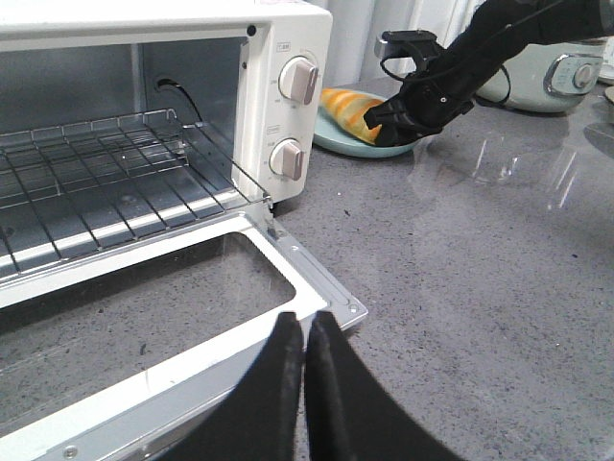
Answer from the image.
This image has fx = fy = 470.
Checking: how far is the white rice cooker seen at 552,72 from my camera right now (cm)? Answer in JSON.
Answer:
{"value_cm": 76.2}
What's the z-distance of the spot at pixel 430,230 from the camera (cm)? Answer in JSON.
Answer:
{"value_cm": 50.1}
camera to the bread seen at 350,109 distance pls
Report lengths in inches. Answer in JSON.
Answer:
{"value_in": 26.0}
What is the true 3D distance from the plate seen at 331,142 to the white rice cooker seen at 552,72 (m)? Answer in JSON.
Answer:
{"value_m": 0.411}
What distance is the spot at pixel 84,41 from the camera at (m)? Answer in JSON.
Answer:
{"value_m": 0.280}
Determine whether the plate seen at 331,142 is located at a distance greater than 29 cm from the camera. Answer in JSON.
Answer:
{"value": true}
